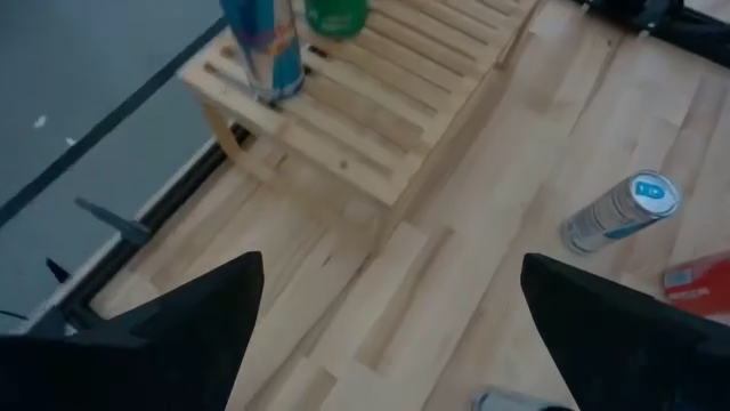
> What's the remaining forward stroke to the green aluminium can @ (327, 18)?
a. 17.8 inches b. 11.6 inches
b. 11.6 inches
> How far would the fingers have to move in a straight line to touch the slim can @ (642, 200)?
a. 8.8 inches b. 14.4 inches
b. 14.4 inches
> sideways and vertical correction to aim the gripper at the green aluminium can @ (327, 18)?
a. right by 1.9 inches, up by 4.2 inches b. left by 1.9 inches, down by 4.2 inches c. left by 1.9 inches, up by 4.2 inches d. right by 1.9 inches, down by 4.2 inches
c. left by 1.9 inches, up by 4.2 inches
